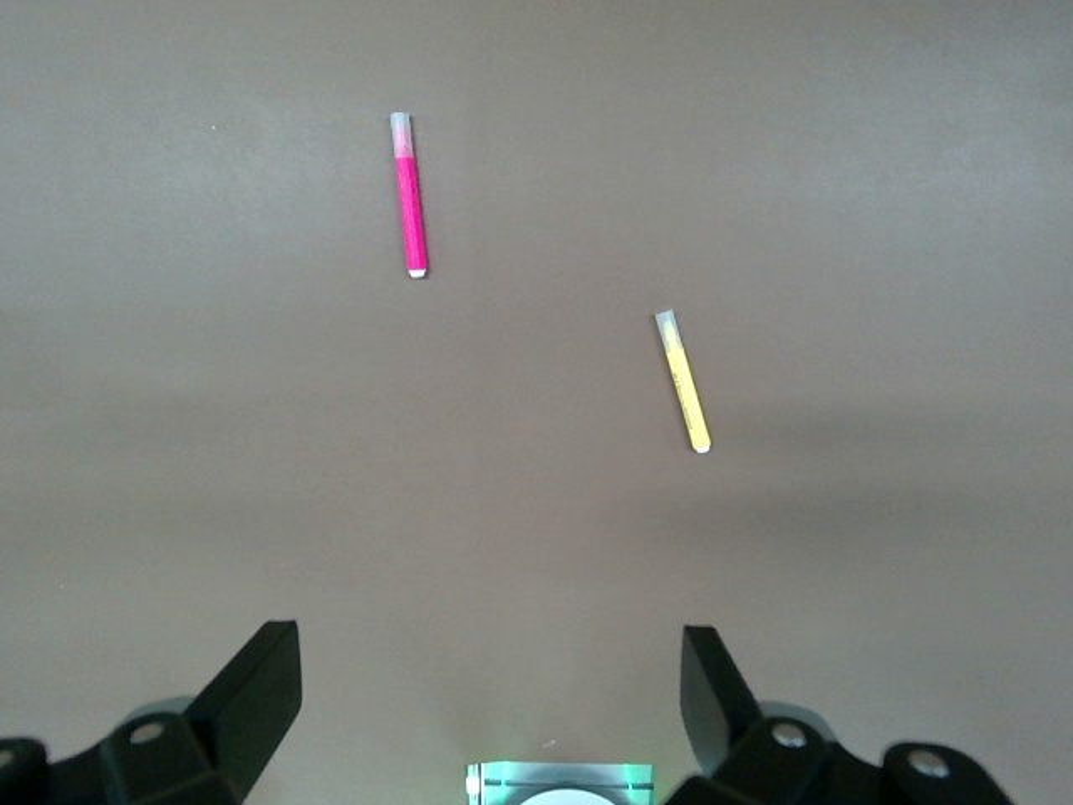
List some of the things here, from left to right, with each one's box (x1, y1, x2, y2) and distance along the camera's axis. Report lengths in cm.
- pink marker: [391, 112, 428, 278], 55.5 cm
- yellow marker: [656, 310, 711, 453], 57.8 cm

